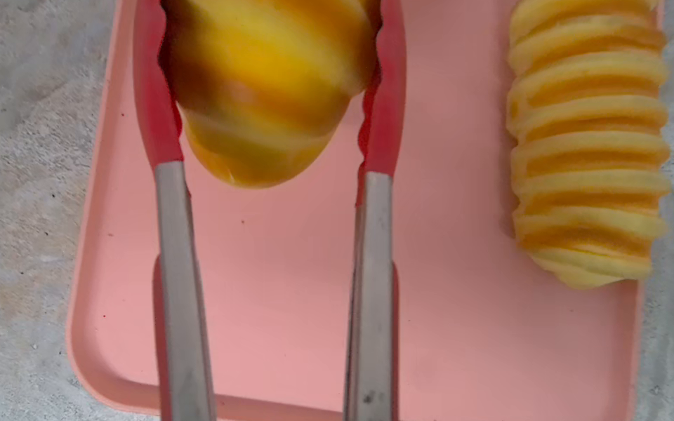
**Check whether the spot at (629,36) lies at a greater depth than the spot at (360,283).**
Yes.

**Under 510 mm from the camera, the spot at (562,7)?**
Yes.

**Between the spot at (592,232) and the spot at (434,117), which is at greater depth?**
The spot at (434,117).

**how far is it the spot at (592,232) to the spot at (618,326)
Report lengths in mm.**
Roughly 60 mm.

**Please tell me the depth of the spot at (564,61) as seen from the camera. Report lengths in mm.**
Roughly 227 mm.

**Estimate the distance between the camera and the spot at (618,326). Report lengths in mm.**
Roughly 245 mm.

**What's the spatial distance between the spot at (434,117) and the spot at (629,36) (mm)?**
Roughly 85 mm.

